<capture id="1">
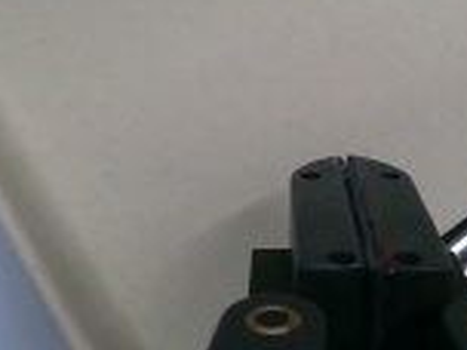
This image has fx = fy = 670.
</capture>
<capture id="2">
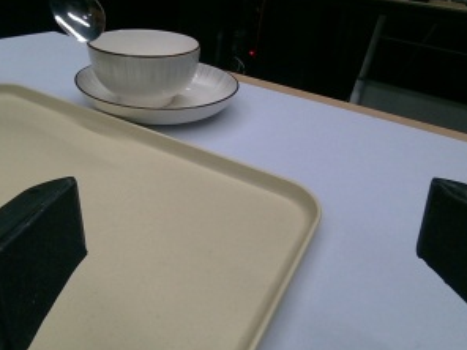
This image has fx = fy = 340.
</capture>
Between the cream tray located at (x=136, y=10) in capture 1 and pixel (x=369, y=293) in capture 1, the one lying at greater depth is the cream tray located at (x=136, y=10) in capture 1.
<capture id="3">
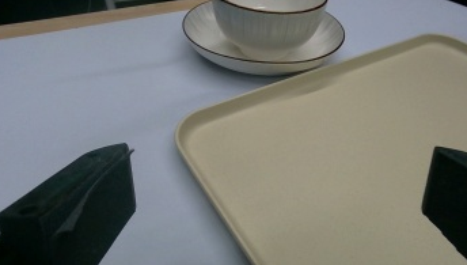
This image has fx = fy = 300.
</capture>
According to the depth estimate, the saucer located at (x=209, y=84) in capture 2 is 16.5 inches from the camera.
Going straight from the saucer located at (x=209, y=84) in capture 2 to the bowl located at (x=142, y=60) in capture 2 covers 5.0 inches.
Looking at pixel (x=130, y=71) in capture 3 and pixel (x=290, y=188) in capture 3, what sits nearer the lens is pixel (x=290, y=188) in capture 3.
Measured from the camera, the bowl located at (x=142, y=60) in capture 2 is 12.0 inches away.
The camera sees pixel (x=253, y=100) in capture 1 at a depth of 5.1 inches.
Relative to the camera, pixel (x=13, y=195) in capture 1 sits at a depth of 4.5 inches.
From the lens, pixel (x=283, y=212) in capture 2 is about 9.7 inches away.
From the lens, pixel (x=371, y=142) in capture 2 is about 14.4 inches away.
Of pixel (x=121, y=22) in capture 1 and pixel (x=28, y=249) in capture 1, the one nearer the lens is pixel (x=28, y=249) in capture 1.
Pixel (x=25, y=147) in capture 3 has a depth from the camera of 9.1 inches.
